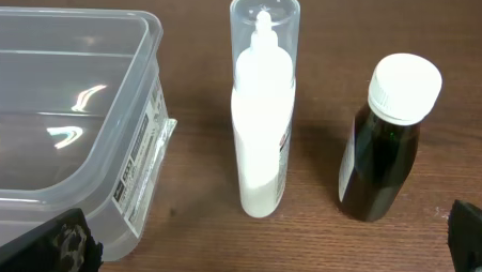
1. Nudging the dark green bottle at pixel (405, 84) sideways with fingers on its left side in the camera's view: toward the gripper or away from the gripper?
away from the gripper
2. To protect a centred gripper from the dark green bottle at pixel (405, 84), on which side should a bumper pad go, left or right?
right
